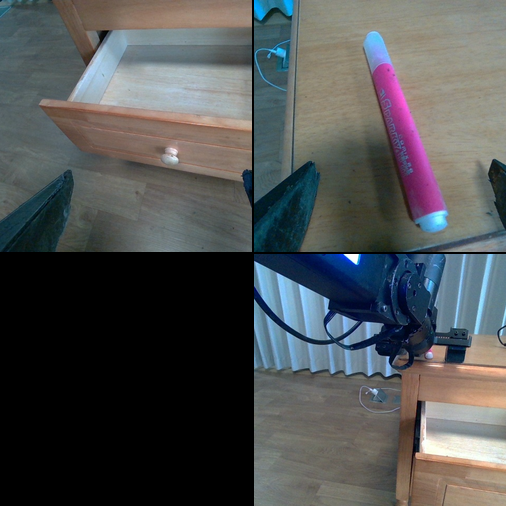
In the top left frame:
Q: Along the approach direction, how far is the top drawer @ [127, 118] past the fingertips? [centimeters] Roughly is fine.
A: roughly 15 cm
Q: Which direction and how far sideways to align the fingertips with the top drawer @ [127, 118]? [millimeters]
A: 21 mm to the left
